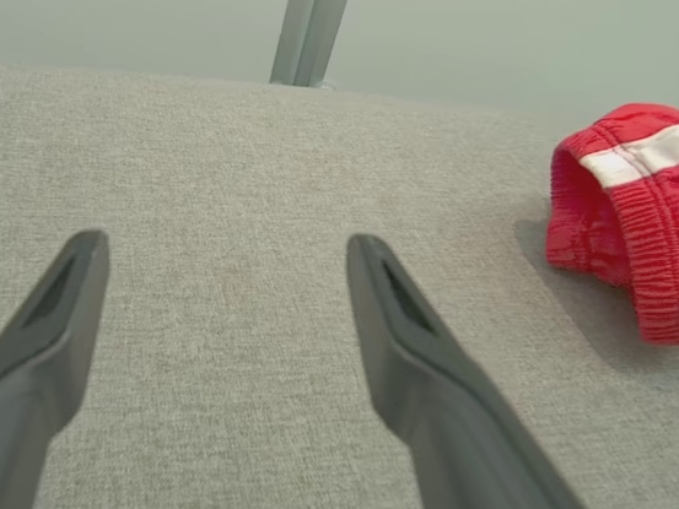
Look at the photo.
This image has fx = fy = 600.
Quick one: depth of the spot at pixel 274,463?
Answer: That's 18.2 cm.
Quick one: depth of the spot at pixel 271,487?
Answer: That's 17.7 cm.
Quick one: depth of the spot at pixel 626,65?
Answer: That's 87.5 cm.
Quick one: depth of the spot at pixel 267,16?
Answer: That's 66.2 cm.
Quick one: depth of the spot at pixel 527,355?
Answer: That's 25.3 cm.
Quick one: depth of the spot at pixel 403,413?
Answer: That's 8.7 cm.
